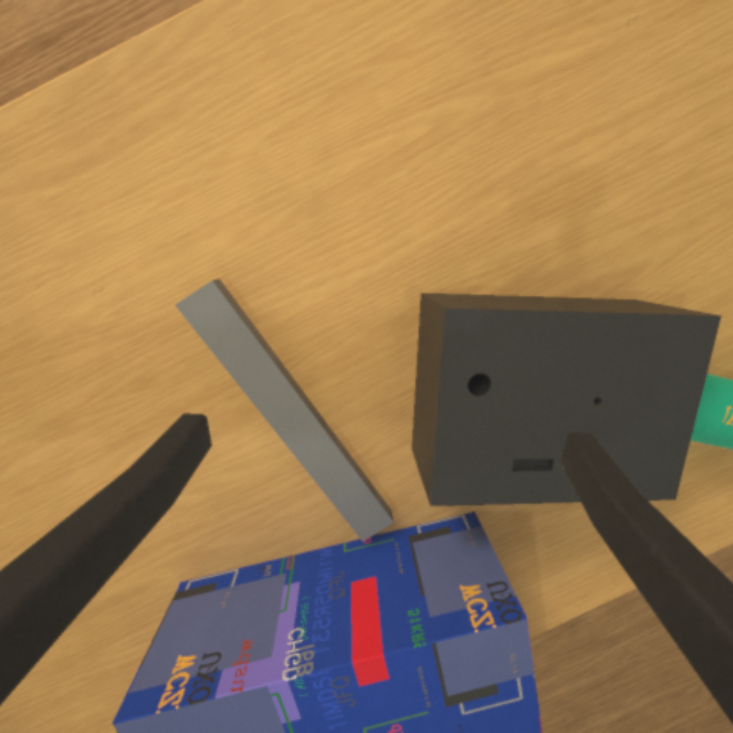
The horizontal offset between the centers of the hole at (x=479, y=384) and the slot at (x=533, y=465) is 6.6 cm.
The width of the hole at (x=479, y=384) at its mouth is 1.4 cm.
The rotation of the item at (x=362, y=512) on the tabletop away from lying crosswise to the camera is 57 deg.
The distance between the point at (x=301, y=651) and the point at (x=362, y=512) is 9.9 cm.
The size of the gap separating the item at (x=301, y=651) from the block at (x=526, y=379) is 5.8 cm.
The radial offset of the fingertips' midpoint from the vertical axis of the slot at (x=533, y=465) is 13.4 cm.
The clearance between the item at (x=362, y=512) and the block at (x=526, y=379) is 4.3 cm.
